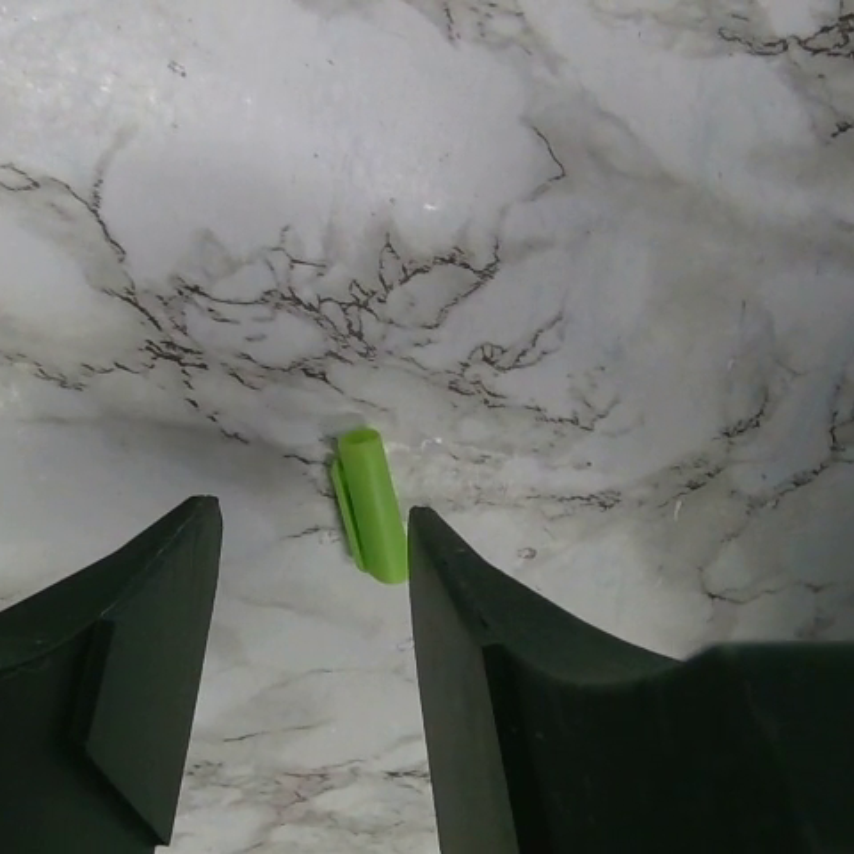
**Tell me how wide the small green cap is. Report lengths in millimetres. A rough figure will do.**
15 mm

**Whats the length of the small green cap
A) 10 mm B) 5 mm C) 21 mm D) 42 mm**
D

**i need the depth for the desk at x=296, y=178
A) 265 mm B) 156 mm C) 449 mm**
B

